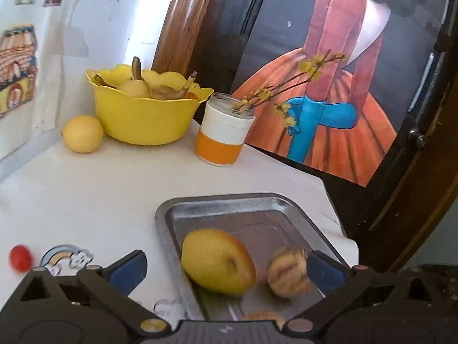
**Question:** Is the yellow apple the wrong answer to 'which is more to the right in this image, the yellow apple or the lemon?'
A. no B. yes
**Answer:** A

**Question:** After a horizontal flip of the picture, would the yellow apple sit further to the right or left than the lemon?
A. right B. left
**Answer:** B

**Question:** Which way does the small red tomato @ [20, 257] slide in the picture if it's pulled toward the striped round fruit @ [287, 276], left or right?
A. left B. right
**Answer:** B

**Question:** If the small red tomato @ [20, 257] gets towed away from the middle of the image, which side goes last, left or right?
A. left B. right
**Answer:** B

**Question:** Scanning upward from the bottom edge of the image, which of the striped round fruit @ [287, 276] or the orange-and-white jar do you hit last?
A. the orange-and-white jar B. the striped round fruit
**Answer:** A

**Question:** If you swept your eyes down from the top edge of the picture, which of the lemon or the small red tomato @ [20, 257] would you come to first?
A. the lemon B. the small red tomato
**Answer:** A

